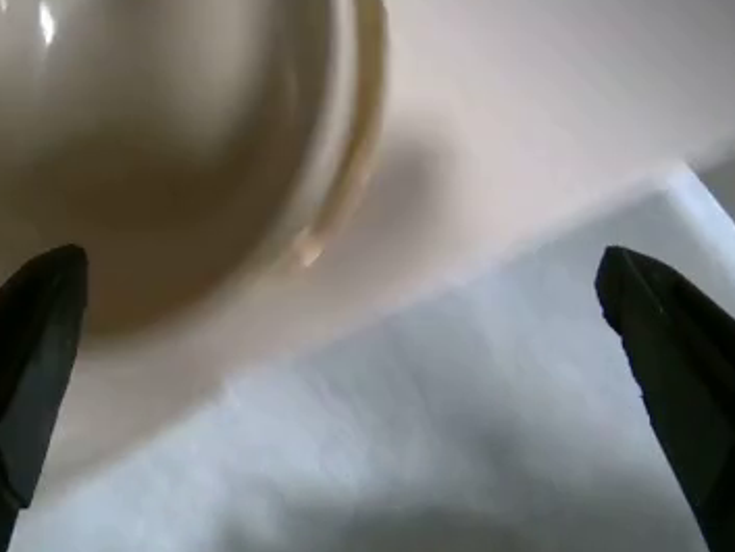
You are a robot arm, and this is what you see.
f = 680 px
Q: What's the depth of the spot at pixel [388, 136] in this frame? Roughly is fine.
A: around 9 inches
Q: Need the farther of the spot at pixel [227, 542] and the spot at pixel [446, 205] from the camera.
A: the spot at pixel [227, 542]
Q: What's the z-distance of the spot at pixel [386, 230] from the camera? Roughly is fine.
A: around 9 inches
